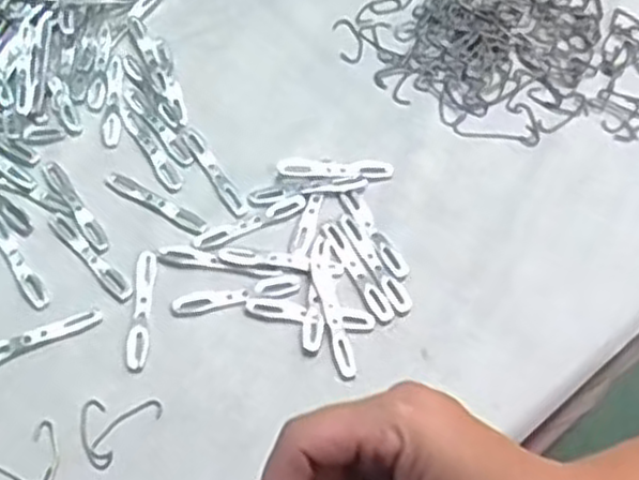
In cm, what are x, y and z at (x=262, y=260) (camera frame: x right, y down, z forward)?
(-3.2, 1.2, 45.2)

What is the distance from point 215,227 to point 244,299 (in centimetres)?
5.0

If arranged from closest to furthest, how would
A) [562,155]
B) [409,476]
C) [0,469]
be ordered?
[409,476]
[0,469]
[562,155]

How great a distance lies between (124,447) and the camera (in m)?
0.397

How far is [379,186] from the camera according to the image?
0.484 meters

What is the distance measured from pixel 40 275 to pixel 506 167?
0.924ft

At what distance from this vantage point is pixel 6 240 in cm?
45.2

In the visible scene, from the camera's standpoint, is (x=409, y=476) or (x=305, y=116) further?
(x=305, y=116)

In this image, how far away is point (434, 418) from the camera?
26.7 centimetres

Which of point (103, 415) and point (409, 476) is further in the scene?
point (103, 415)

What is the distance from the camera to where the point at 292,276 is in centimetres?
44.9

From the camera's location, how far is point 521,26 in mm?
558

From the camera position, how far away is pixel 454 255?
46.1cm

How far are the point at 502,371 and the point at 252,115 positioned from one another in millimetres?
218

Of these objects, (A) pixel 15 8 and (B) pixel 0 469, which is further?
(A) pixel 15 8

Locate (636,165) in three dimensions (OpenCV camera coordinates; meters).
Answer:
(0.196, -0.046, 0.506)

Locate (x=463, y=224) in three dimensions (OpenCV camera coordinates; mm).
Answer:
(84, -9, 476)

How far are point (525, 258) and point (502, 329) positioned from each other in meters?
0.048

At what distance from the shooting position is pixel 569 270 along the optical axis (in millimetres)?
460

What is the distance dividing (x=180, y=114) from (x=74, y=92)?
7.0cm

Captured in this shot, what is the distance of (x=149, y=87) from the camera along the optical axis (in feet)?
1.688

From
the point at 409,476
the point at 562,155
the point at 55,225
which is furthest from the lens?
the point at 562,155

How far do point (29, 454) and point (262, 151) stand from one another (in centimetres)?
21.5
